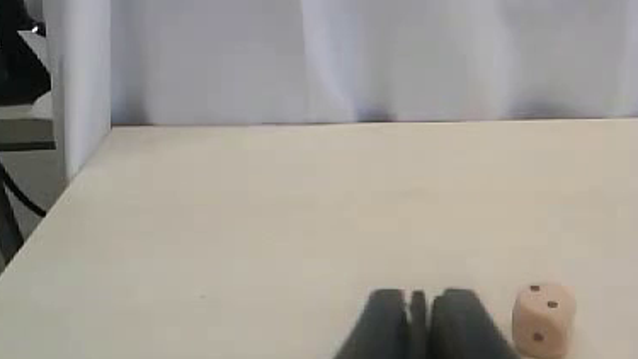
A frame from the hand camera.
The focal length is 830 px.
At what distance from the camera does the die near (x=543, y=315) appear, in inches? The camera is 16.6in from the die near (x=543, y=315).
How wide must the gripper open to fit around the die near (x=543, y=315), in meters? My estimate is 0.030m.
